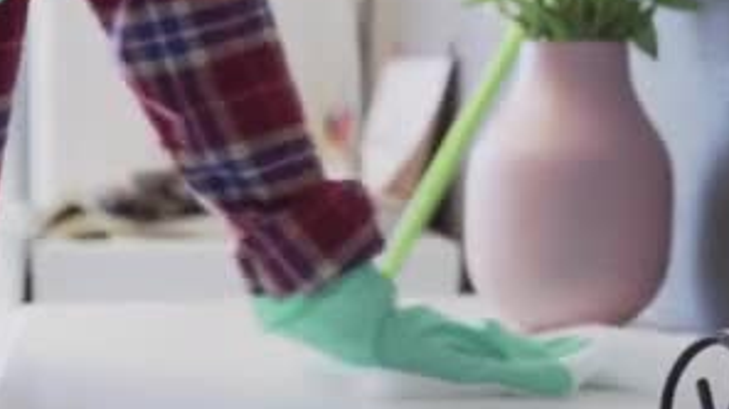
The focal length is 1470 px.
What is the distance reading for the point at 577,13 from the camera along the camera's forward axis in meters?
1.04

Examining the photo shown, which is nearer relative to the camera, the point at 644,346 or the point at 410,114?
the point at 644,346

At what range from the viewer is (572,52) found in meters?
1.03

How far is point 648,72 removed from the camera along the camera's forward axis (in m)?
1.17

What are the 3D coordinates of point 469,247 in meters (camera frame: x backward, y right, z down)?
(-1.11, 0.08, 0.03)

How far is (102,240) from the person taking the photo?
1.64 metres

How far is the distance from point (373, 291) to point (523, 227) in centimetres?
18

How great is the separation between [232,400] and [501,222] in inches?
11.8

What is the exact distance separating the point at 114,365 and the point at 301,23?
135cm

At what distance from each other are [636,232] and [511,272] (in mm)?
92

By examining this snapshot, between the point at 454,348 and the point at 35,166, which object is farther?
the point at 35,166

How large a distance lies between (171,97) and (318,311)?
0.16 metres

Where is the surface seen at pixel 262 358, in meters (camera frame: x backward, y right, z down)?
(-0.94, -0.07, 0.10)

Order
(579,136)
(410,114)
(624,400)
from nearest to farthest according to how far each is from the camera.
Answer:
1. (624,400)
2. (579,136)
3. (410,114)

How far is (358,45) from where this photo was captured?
7.29 feet

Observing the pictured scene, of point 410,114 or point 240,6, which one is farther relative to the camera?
point 410,114

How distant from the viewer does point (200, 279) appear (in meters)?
1.57

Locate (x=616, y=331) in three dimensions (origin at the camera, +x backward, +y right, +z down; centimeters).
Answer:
(-91, 16, 8)

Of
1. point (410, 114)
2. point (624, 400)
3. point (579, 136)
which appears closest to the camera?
point (624, 400)

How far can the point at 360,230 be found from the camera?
0.89 metres

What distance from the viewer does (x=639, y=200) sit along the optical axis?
100 cm

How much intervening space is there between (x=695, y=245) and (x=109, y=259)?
71 centimetres

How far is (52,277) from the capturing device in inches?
61.3
